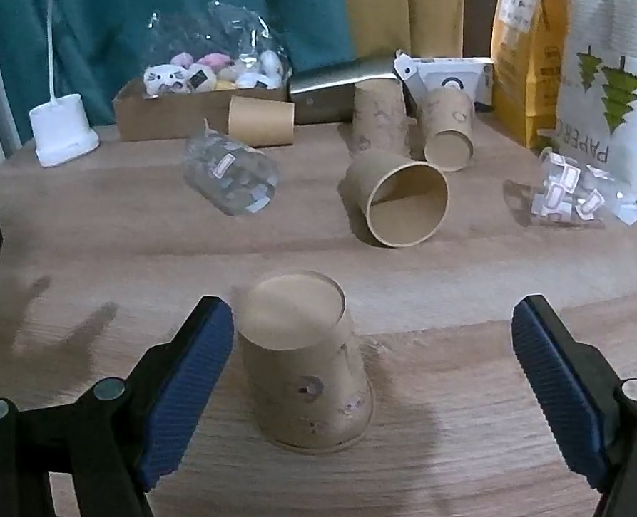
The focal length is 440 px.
Give me the range from the camera to the spot at pixel <454, 181>. 0.435 meters
what depth is the point at <304, 361> at 0.188 meters
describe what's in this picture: A two-finger gripper with blue pads is over a wood-grain table with a brown paper cup standing upside down between its fingers, and more cups, clear plastic items, a box of small animal-faced toys and bags behind it.
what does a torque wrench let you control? how tightly a bolt is fastened
How far away does the point at <62, 129> sit from the point where this was shot? 0.567 meters
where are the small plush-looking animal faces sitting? They're in the open cardboard box at the back, next to the teal curtain.
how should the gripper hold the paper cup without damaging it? light grip on the sides, don't crush it
